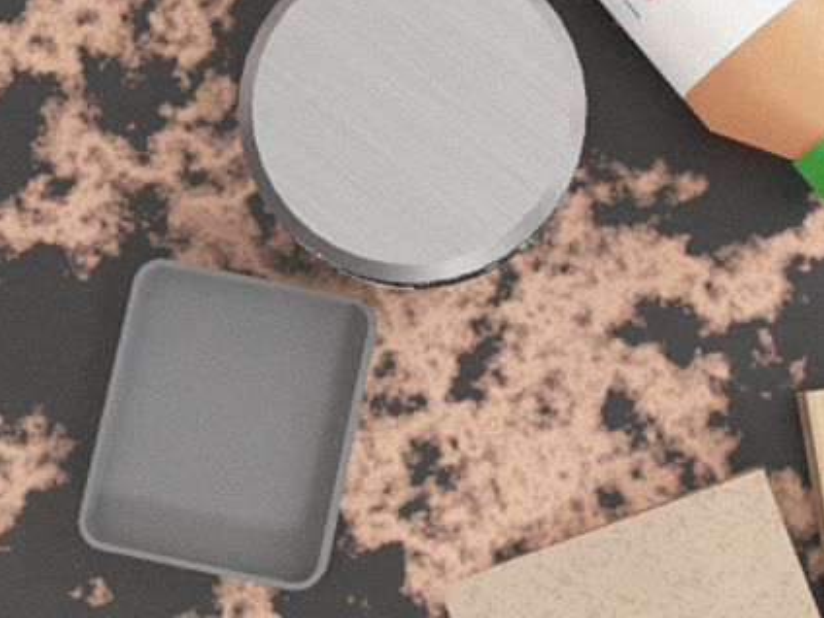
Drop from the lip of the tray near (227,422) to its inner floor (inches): 0.3
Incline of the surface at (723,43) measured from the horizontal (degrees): 33
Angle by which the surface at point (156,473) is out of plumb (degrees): 90
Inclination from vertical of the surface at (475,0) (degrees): 90
